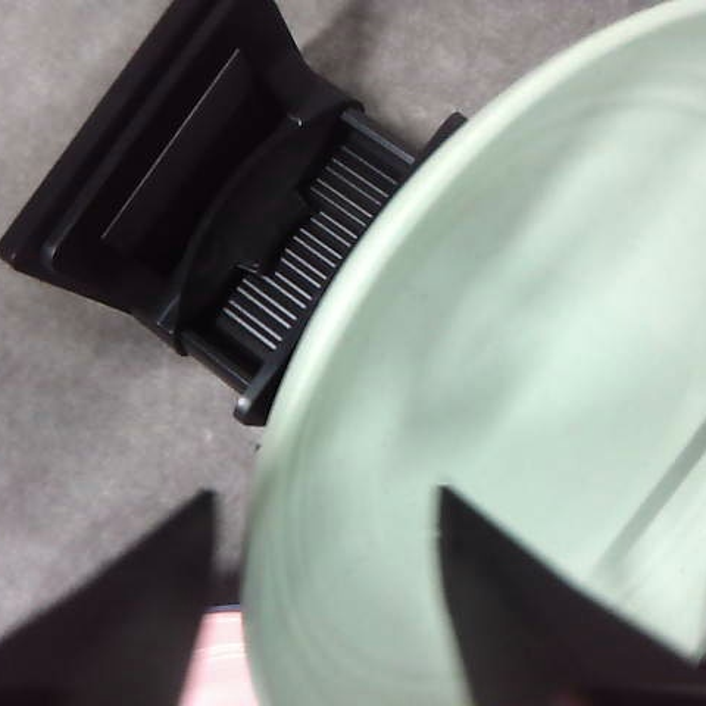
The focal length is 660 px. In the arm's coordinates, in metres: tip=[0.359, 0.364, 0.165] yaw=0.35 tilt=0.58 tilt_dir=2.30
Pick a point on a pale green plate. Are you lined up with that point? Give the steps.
Pale green plate: pixel (534, 334)
Where the gripper would land: (327, 510)
Gap right in the picture ≈ 0.041 m
Gap up in the picture ≈ 0.038 m
Picture right, in the arm's axes = (cos(yaw), sin(yaw)) = (cos(0.35), sin(0.35)) = (0.939, 0.343)
Picture up, in the arm's axes = (-sin(yaw), cos(yaw)) = (-0.343, 0.939)
Move = gap right × picture right + gap up × picture up = 0.041 × (0.939, 0.343) + 0.038 × (-0.343, 0.939) = (0.025, 0.050) m
Goal = tip + move = (0.359, 0.364) + (0.025, 0.050) = (0.384, 0.414) m
Length of the move = √(0.025² + 0.050²) = 0.056 m
Lined up (within 0.02 m)? 0.056 ≥ 0.02, so no
